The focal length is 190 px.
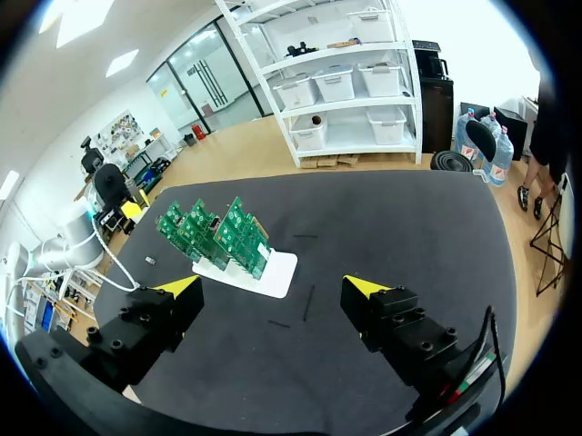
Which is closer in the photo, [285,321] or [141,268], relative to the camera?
[285,321]

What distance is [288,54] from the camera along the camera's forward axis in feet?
3.938

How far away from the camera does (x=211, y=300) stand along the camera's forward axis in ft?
1.037

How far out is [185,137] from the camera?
12.917 feet

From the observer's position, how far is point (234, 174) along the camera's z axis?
2.196 metres

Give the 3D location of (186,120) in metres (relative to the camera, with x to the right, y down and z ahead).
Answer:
(-2.199, -2.196, 3.870)

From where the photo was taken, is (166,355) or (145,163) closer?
(166,355)

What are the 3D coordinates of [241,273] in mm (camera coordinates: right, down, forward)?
(-67, 114, 333)

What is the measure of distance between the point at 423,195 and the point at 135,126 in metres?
4.810

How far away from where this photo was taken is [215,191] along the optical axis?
1.904 ft

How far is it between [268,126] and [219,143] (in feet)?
3.291

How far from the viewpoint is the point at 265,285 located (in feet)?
0.985

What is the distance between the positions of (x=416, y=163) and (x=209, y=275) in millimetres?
1661

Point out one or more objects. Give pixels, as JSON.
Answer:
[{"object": "boards", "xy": [214, 239]}]

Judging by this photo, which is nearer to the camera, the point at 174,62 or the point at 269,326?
the point at 269,326

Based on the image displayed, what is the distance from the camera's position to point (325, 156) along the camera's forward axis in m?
1.675

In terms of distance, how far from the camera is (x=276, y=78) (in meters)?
2.278

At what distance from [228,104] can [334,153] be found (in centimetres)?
284.1
